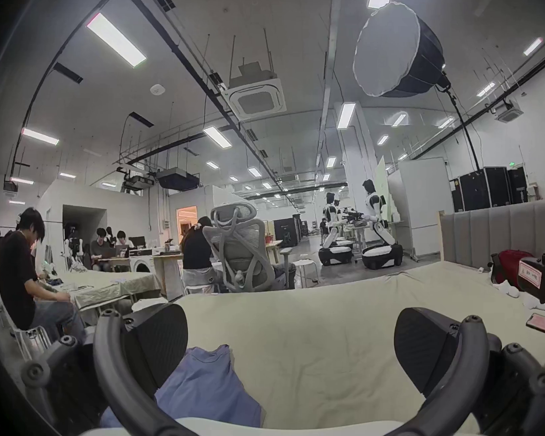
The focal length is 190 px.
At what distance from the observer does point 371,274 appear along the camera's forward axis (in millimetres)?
2614

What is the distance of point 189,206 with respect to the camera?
7.031 m

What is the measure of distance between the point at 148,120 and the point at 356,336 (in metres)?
7.389

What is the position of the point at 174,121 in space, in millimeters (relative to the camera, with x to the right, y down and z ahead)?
(-3379, -3216, 5389)

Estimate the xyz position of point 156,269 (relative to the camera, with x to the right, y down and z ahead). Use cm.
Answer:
(-163.2, 70.4, 229.9)

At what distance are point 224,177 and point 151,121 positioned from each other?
12.950 ft

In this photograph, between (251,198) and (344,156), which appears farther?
(251,198)

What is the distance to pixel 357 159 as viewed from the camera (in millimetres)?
5731

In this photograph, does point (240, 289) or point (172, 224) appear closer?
point (240, 289)

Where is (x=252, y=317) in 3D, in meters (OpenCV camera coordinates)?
(-0.107, 0.488, 0.850)

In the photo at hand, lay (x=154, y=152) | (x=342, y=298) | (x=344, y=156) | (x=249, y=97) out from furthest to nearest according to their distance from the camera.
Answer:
1. (x=344, y=156)
2. (x=154, y=152)
3. (x=249, y=97)
4. (x=342, y=298)

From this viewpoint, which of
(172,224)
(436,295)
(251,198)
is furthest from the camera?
(251,198)

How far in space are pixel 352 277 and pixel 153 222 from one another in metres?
7.274

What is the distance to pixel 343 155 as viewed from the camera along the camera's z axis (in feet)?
19.627

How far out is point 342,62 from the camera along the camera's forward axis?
3679mm

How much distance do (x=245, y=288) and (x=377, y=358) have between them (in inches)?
44.65

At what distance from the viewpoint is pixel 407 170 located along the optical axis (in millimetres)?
2670

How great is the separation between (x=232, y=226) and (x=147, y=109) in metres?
5.983

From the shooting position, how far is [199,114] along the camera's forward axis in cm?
527.4

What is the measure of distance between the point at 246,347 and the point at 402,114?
28.066ft

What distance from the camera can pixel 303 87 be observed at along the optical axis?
15.547 feet

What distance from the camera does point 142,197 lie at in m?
6.690

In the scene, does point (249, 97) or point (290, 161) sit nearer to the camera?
point (249, 97)
